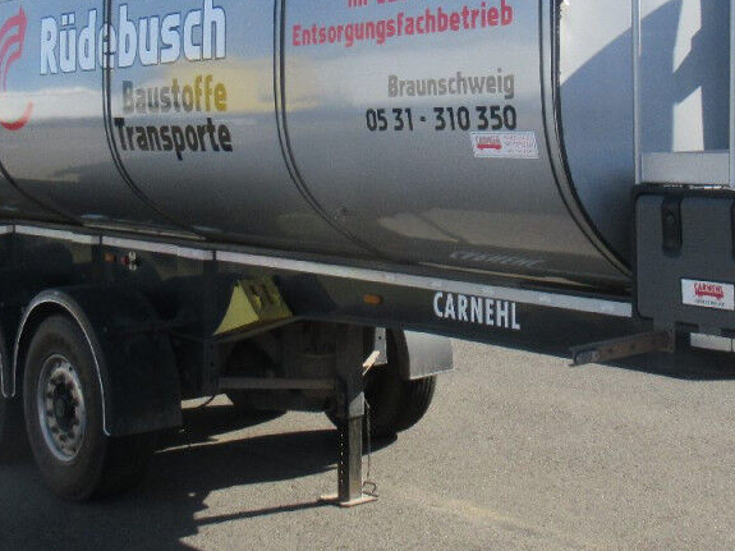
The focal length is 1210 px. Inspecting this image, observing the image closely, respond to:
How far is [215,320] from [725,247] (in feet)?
11.0

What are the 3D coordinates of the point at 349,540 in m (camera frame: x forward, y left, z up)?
(5.99, 0.08, -1.26)

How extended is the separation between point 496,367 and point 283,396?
10.2 feet

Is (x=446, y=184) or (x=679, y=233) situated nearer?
(x=679, y=233)

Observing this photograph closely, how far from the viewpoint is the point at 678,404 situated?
327 inches

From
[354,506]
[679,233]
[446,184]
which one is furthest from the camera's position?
[354,506]

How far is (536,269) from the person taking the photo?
15.6ft

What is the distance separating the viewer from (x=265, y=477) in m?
7.14

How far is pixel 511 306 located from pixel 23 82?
4003 millimetres

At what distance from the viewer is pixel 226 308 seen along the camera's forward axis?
6413 mm

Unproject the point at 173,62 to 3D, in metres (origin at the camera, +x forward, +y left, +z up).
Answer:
(6.10, 0.97, 1.07)

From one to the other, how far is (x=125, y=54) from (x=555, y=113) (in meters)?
3.10

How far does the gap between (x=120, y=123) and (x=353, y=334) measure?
1.70 m

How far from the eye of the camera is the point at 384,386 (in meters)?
7.67

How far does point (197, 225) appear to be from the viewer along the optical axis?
6.49 m

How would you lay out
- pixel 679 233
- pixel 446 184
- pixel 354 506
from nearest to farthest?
pixel 679 233, pixel 446 184, pixel 354 506

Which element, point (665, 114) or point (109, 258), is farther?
point (109, 258)

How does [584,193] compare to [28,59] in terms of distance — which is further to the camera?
[28,59]

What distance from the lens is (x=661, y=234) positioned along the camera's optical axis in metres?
4.00

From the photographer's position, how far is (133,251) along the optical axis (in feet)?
23.3

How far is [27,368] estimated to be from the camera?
282 inches

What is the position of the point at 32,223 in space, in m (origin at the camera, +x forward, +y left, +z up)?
(8.33, 2.24, 0.36)

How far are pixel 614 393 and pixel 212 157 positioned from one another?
404cm
